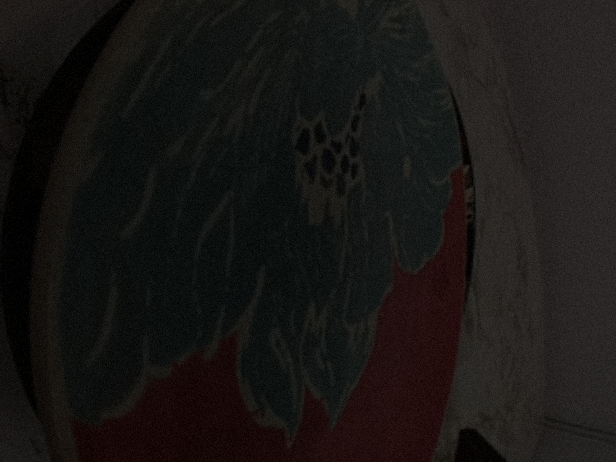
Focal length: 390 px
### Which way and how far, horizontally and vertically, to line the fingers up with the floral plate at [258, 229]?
Shift it 0.028 meters to the left and 0.042 meters up.

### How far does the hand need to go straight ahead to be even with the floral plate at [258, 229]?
0.050 meters forward.

